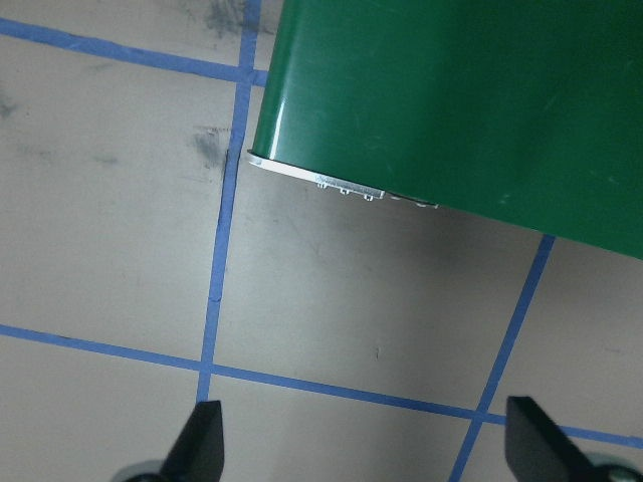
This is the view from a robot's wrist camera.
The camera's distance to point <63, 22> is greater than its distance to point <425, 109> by 2.1 inches.
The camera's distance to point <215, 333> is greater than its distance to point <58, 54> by 2.7 inches.
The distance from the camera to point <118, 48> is 12.2 inches.
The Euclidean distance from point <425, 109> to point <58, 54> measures 9.7 inches.
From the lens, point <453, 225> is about 13.6 inches away.
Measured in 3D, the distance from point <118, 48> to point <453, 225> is 10.4 inches.
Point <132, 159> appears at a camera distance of 13.1 inches.
